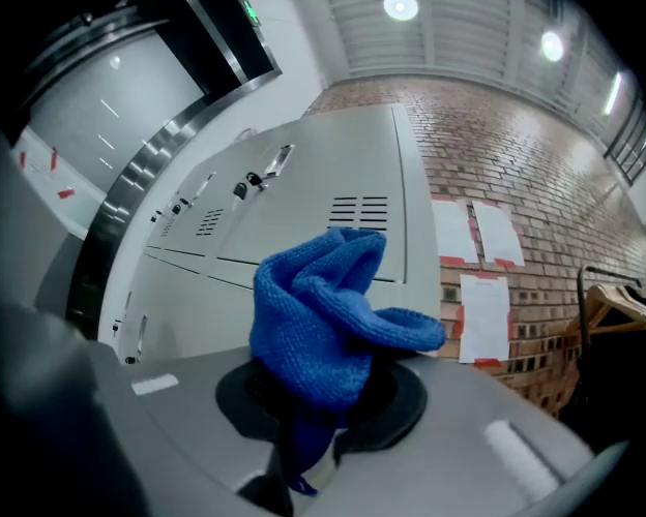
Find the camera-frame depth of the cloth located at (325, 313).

6.0 centimetres.

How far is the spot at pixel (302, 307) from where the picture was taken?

6.1 centimetres.

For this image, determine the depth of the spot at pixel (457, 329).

39.5 centimetres.

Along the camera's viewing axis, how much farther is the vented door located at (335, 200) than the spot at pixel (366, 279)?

9.9 centimetres.

